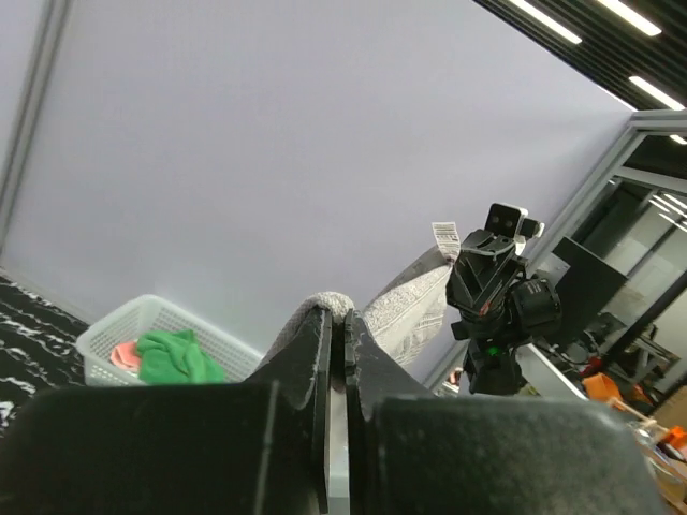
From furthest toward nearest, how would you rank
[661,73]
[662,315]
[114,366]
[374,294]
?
[662,315] → [661,73] → [374,294] → [114,366]

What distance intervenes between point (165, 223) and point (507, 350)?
29.33 inches

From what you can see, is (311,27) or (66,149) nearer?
(311,27)

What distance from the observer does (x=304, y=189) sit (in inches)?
34.15

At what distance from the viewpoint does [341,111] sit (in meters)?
0.809

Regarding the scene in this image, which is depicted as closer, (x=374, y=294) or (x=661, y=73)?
(x=374, y=294)

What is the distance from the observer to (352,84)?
2.599 feet

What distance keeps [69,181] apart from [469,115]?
33.78 inches

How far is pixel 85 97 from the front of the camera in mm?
847

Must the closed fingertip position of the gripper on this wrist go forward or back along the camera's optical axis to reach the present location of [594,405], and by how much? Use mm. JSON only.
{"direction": "back", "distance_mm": 116}

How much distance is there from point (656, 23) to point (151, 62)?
3.818 metres

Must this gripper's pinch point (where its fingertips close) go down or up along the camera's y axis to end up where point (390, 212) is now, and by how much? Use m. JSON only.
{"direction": "up", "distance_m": 0.119}

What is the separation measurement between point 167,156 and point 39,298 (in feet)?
1.387

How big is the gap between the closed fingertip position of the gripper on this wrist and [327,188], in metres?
0.733

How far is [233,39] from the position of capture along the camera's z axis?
786 mm

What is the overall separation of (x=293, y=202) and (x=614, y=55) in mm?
3660

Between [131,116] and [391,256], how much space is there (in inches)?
24.09

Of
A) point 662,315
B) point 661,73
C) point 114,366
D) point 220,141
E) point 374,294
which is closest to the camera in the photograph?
point 114,366

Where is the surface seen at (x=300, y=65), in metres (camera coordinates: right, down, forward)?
(-0.086, -0.372, 0.791)

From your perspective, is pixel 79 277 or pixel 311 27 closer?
pixel 311 27

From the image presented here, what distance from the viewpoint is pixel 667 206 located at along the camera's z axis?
4.421m

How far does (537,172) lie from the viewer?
0.811 metres

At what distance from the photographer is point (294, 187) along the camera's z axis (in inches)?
34.16

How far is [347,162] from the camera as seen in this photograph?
0.841m

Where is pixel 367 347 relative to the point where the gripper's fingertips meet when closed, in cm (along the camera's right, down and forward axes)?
(0.7, 0.1, -4.9)

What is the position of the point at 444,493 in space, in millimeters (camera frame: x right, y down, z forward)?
(7, 16, 29)

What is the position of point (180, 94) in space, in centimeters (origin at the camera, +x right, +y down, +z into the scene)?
(-32.8, -33.3, 83.0)
